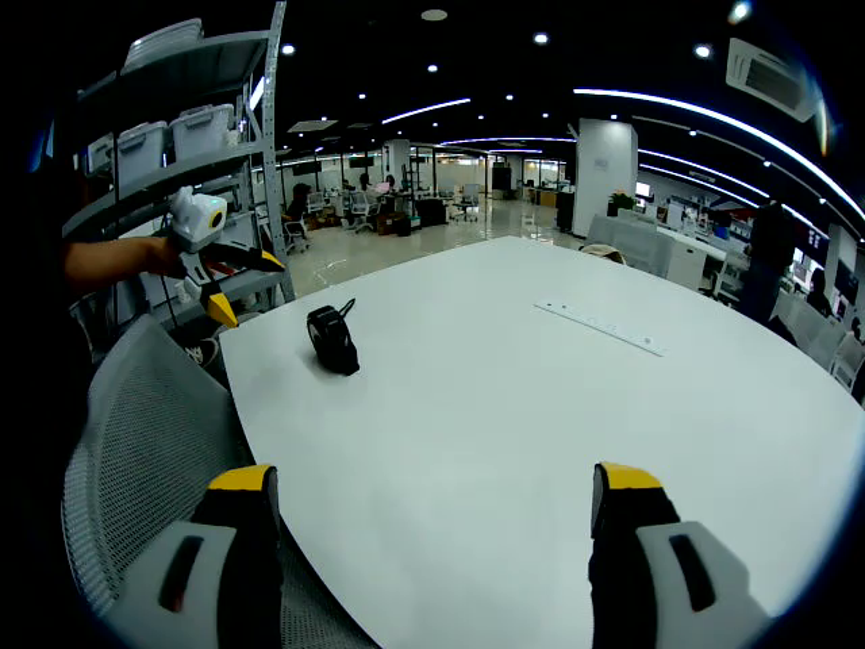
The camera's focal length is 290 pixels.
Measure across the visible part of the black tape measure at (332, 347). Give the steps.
Actual span ≈ 9.6 cm
Edge pixels: (329, 306), (335, 371)
Span in pixels = √((335 − 329)² + (371 − 306)²) = 65 px
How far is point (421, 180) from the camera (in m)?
5.589
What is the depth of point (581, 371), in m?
0.400
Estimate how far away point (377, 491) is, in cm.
24.8
